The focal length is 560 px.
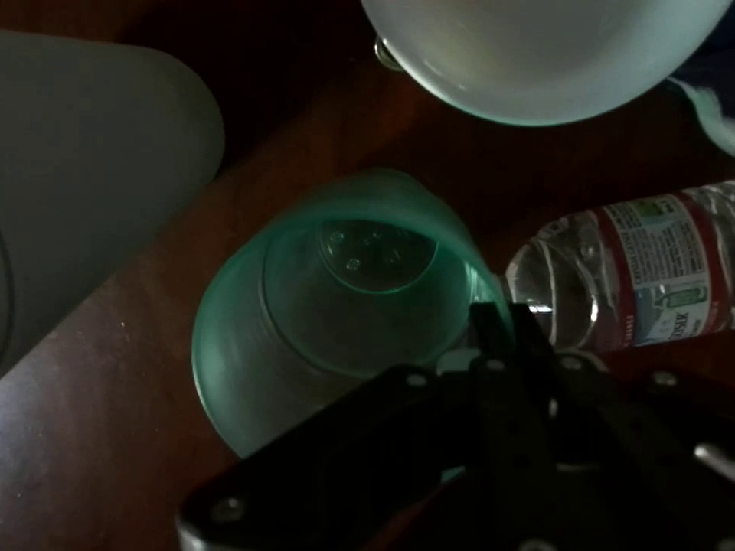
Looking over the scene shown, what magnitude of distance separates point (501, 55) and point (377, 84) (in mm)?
70

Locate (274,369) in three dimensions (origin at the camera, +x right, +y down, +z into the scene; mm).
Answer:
(-33, 33, 202)

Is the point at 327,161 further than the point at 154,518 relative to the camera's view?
No

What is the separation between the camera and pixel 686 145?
255 millimetres

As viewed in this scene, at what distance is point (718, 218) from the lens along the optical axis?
0.22 meters

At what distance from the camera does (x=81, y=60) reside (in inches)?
7.01

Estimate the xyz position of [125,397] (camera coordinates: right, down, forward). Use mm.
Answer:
(-140, 71, 336)

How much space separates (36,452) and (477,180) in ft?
1.02

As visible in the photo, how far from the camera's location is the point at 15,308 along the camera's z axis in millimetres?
122

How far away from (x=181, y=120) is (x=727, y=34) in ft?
0.68

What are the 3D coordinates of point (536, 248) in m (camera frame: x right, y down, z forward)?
(0.074, -0.012, 0.243)

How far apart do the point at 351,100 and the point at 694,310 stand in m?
0.17

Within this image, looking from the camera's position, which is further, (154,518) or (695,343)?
(154,518)

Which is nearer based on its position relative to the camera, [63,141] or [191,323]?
[63,141]

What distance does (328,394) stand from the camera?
0.675 ft

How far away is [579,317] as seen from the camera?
229 mm

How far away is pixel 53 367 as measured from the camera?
1.086 feet

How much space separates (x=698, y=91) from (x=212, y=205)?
0.22 m

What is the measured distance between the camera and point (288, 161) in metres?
0.27

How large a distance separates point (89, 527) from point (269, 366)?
265mm

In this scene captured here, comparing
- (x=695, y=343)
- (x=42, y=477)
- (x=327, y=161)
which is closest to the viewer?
(x=327, y=161)

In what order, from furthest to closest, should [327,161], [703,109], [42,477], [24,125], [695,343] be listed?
[42,477] → [695,343] → [327,161] → [703,109] → [24,125]

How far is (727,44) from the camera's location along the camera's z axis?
20.0 cm
